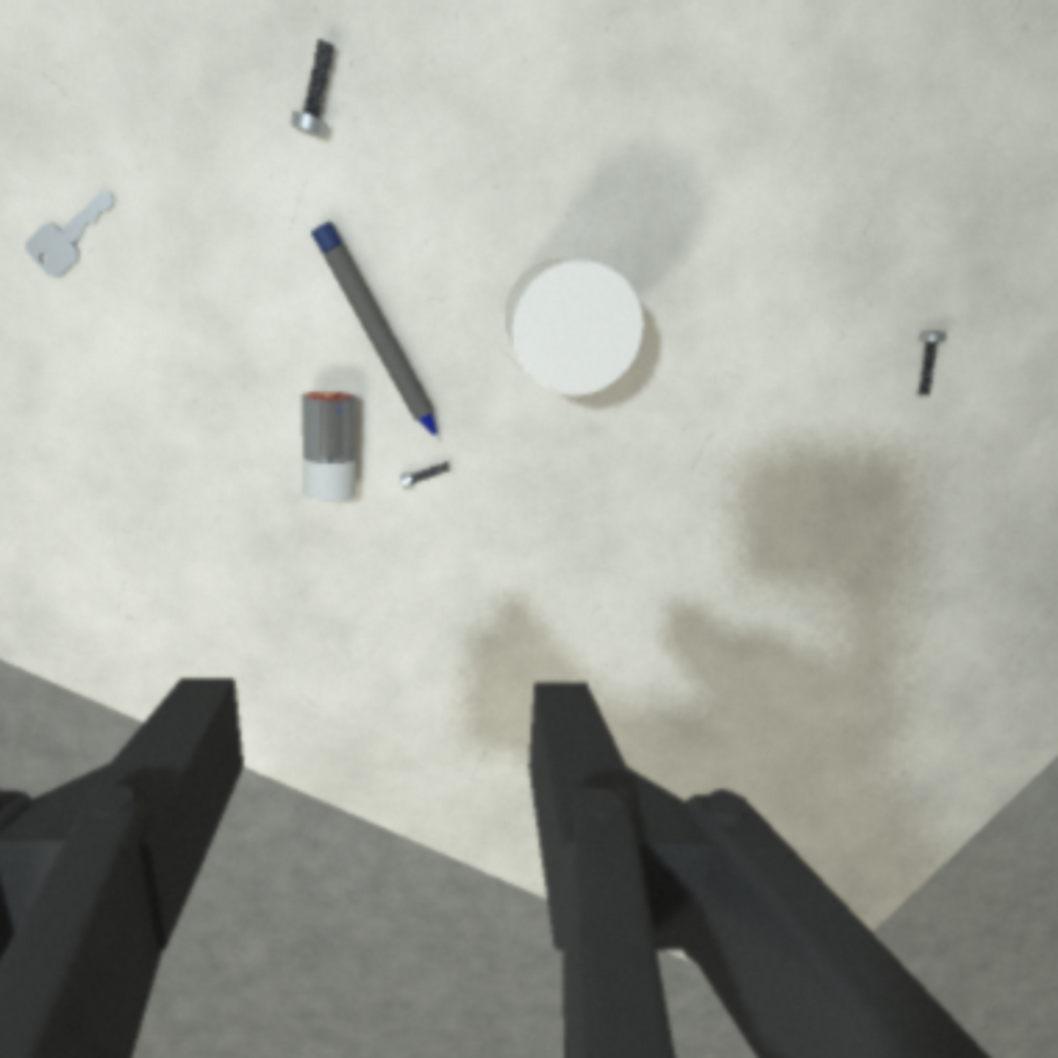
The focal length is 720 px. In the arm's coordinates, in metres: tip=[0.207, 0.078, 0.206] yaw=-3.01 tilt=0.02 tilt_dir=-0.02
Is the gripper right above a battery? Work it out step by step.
Battery: at (329, 445)
Spot straight below the gripper: (444, 409)
Offset right in the picture ≈ -0.054 m
Offset up in the picture ≈ -0.014 m
Picture right, in the arm's axes = (cos(yaw), sin(yaw)) = (cos(-3.01), sin(-3.01)) = (-0.991, -0.131)
Picture up, in the arm's axes = (-sin(yaw), cos(yaw)) = (0.131, -0.991)
Move = offset right * picture right + offset up * picture up = -0.054 * (-0.991, -0.131) + (-0.014) * (0.131, -0.991) = (0.052, 0.021) m
Goal = tip + move = (0.207, 0.078) + (0.052, 0.021) = (0.259, 0.099) m
Distance to move = sqrt(0.052^2 + 0.021^2) = 0.056 m
Lined up (within 0.02 m)? 0.056 >= 0.02, so no
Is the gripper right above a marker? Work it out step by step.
Marker: at (376, 326)
Spot straight below the gripper: (444, 409)
Offset right in the picture ≈ -0.032 m
Offset up in the picture ≈ 0.041 m
Picture right, in the arm's axes = (cos(yaw), sin(yaw)) = (cos(-3.01), sin(-3.01)) = (-0.991, -0.131)
Picture up, in the arm's axes = (-sin(yaw), cos(yaw)) = (0.131, -0.991)
Move = offset right * picture right + offset up * picture up = -0.032 * (-0.991, -0.131) + 0.041 * (0.131, -0.991) = (0.037, -0.036) m
Goal = tip + move = (0.207, 0.078) + (0.037, -0.036) = (0.244, 0.042) m
Distance to move = sqrt(0.037^2 + (-0.036)^2) = 0.052 m
Lined up (within 0.02 m)? 0.052 >= 0.02, so no
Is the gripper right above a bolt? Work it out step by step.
Bolt: at (423, 473)
Spot straight below the gripper: (444, 409)
Offset right in the picture ≈ -0.010 m
Offset up in the picture ≈ -0.032 m
Picture right, in the arm's axes = (cos(yaw), sin(yaw)) = (cos(-3.01), sin(-3.01)) = (-0.991, -0.131)
Picture up, in the arm's axes = (-sin(yaw), cos(yaw)) = (0.131, -0.991)
Move = offset right * picture right + offset up * picture up = -0.010 * (-0.991, -0.131) + (-0.032) * (0.131, -0.991) = (0.006, 0.033) m
Goal = tip + move = (0.207, 0.078) + (0.006, 0.033) = (0.213, 0.111) m
Distance to move = sqrt(0.006^2 + 0.033^2) = 0.034 m
Lined up (within 0.02 m)? 0.034 >= 0.02, so no
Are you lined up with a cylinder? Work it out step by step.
Cylinder: at (573, 323)
Spot straight below the gripper: (444, 409)
Offset right in the picture ≈ 0.051 m
Offset up in the picture ≈ 0.050 m
Picture right, in the arm's axes = (cos(yaw), sin(yaw)) = (cos(-3.01), sin(-3.01)) = (-0.991, -0.131)
Picture up, in the arm's axes = (-sin(yaw), cos(yaw)) = (0.131, -0.991)
Move = offset right * picture right + offset up * picture up = 0.051 * (-0.991, -0.131) + 0.050 * (0.131, -0.991) = (-0.044, -0.056) m
Goal = tip + move = (0.207, 0.078) + (-0.044, -0.056) = (0.163, 0.022) m
Distance to move = sqrt((-0.044)^2 + (-0.056)^2) = 0.071 m
Lined up (within 0.02 m)? 0.071 >= 0.02, so no
